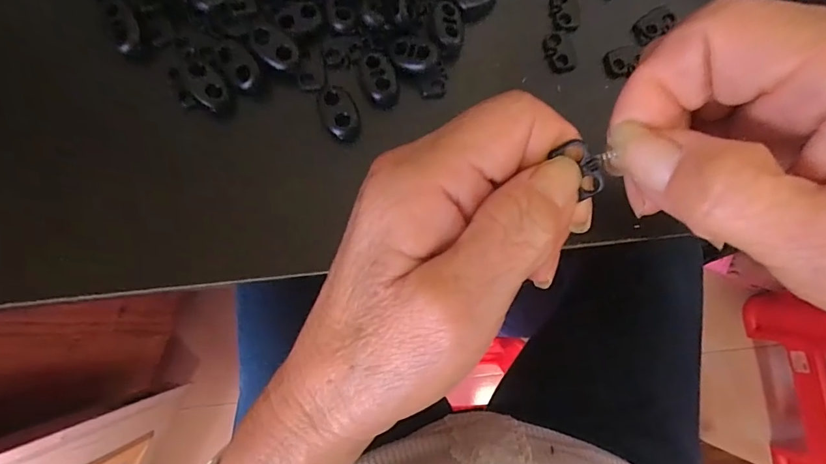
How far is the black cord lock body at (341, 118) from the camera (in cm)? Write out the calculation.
Endpoints: (326, 87), (352, 142)
Physical size ≈ 2.5 cm
Size in pixels = sqrt((352 - 326)^2 + (142 - 87)^2) = 61 px
Focal length ≈ 450 px
Depth = focal length * physical size / size in pixels = 450 * 2.5 / 61 = 18.4 cm
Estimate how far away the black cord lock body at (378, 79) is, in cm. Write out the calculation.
Endpoints: (372, 51), (386, 108)
Physical size ≈ 2.5 cm
Size in pixels = sqrt((386 - 372)^2 + (108 - 51)^2) = 59 px
Depth = focal length * physical size / size in pixels = 450 * 2.5 / 59 = 19.1 cm
